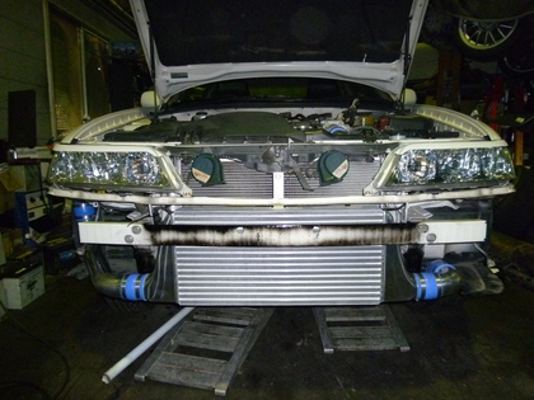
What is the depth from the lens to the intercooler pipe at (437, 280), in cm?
117.5
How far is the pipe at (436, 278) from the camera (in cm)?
117.5
